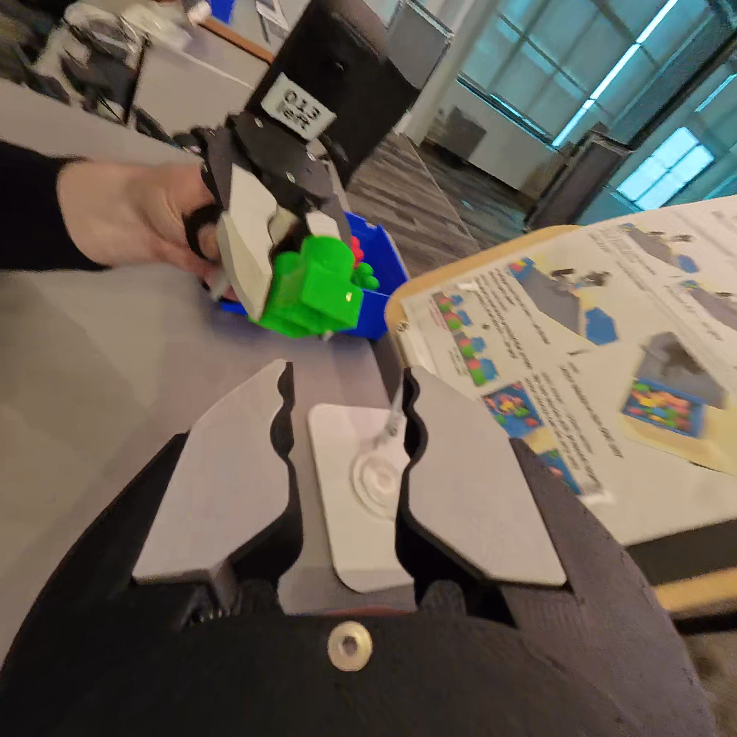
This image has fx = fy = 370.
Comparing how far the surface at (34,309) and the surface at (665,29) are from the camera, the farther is the surface at (665,29).
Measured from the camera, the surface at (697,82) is 1414 millimetres away.
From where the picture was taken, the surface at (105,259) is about 306 millimetres away.
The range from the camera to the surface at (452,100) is 5023 millimetres.
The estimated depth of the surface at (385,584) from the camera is 377 millimetres.
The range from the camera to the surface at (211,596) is 60 millimetres.
